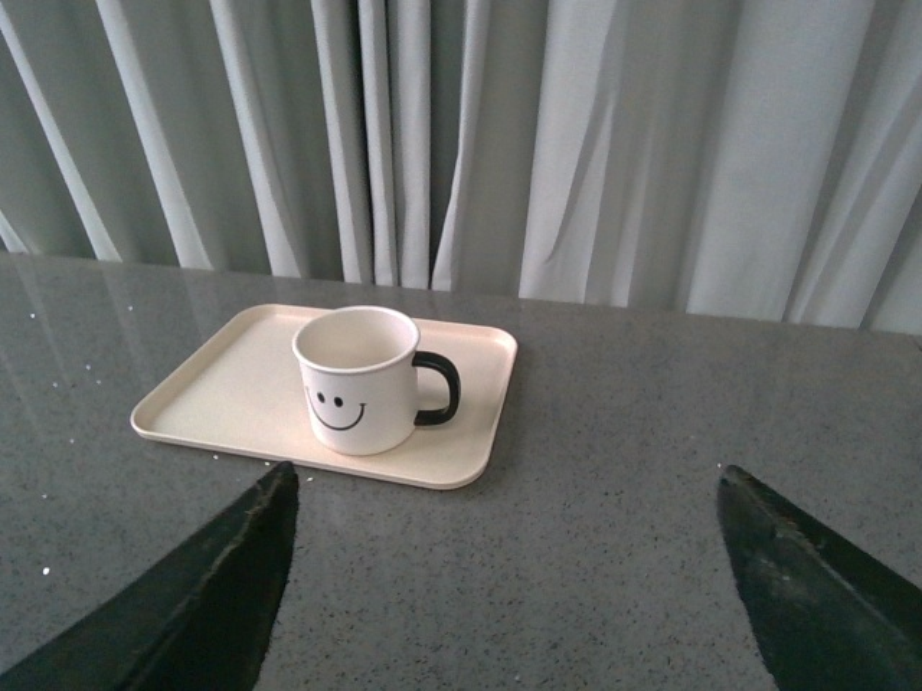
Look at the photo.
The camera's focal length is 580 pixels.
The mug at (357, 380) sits 0.302 metres from the gripper's fingertips.
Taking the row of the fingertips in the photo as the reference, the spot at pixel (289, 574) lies below it.
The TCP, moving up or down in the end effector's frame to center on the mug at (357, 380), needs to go 0.143 metres down.
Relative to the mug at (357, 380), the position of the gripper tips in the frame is lower.
